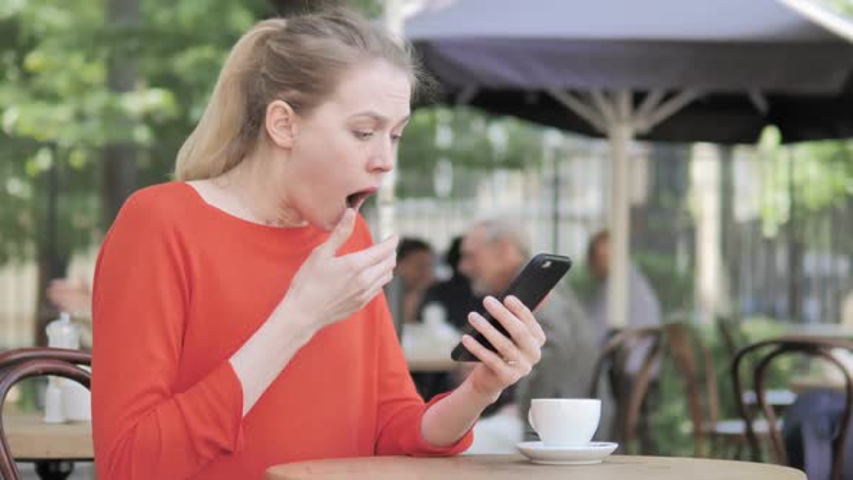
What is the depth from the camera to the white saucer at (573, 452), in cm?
270.9
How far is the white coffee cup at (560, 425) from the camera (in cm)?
277.7
